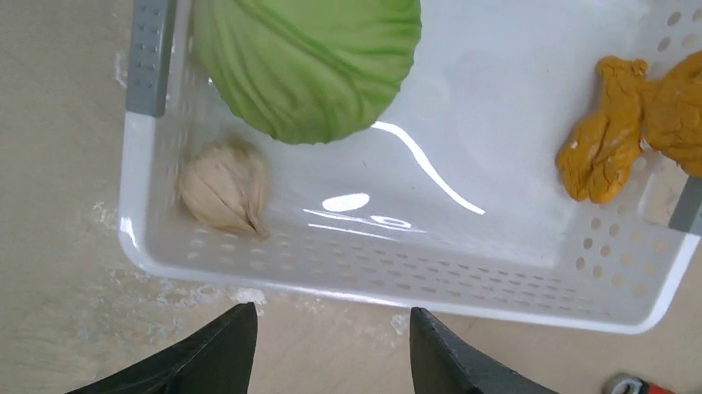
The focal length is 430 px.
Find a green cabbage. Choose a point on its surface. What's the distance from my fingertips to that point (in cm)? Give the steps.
Where the fingertips would meet: pixel (332, 313), depth ≈ 14.8 cm
Green cabbage: pixel (305, 59), depth ≈ 16.8 cm
Forward = object depth - fingertip depth = 16.8 - 14.8 = 2.0 cm
Right of the fingertips ≈ -1.1 cm
Down from the fingertips ≈ -9.6 cm
Total distance = sqrt(forward^2 + right^2 + down^2) = sqrt(2.0^2 + (-1.1)^2 + (-9.6)^2) = 9.9 cm
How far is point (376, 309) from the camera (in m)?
0.309
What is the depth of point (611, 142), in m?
0.264
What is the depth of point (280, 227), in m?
0.265
